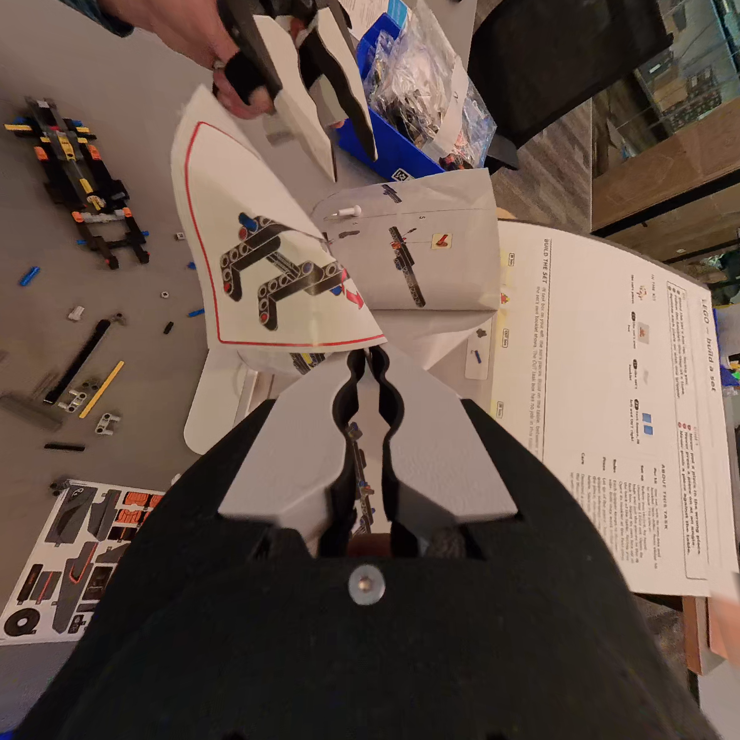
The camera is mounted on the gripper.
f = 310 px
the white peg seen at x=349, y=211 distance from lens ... 308 millimetres
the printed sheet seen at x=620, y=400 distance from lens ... 252 millimetres
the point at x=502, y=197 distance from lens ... 2069 millimetres
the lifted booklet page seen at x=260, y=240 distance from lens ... 118 millimetres
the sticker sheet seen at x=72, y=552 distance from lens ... 325 millimetres
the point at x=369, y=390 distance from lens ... 259 millimetres
